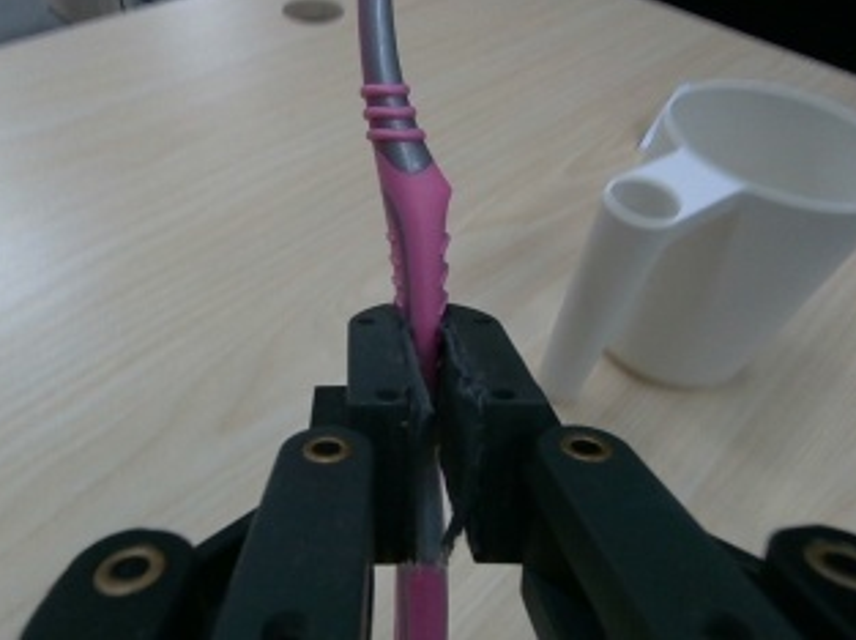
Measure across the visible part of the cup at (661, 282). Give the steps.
Actual size ~ 14.2 cm
Endpoints: (556, 394), (830, 103)
Size in pixels = sqrt((830 - 556)**2 + (394 - 103)**2) = 400 px
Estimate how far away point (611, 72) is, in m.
0.43
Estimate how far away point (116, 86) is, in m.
0.38
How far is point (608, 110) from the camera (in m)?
0.39
